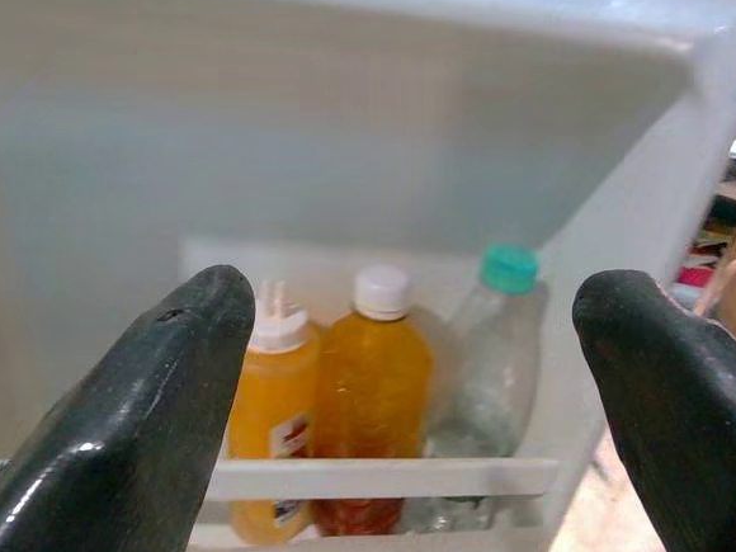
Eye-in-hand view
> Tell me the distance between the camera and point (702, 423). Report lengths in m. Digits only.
0.064
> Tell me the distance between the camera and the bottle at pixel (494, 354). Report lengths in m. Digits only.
0.288
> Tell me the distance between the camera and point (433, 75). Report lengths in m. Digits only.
0.219
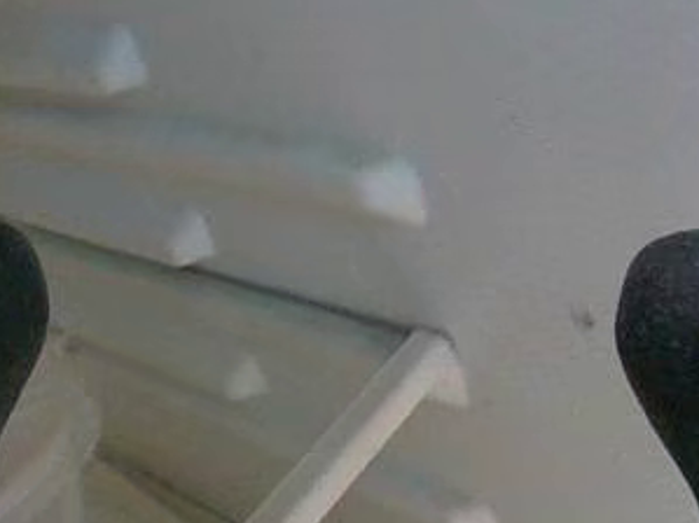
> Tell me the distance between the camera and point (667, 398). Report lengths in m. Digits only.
0.093
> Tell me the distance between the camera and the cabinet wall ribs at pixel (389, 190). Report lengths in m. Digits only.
0.215
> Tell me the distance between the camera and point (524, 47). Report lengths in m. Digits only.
0.169
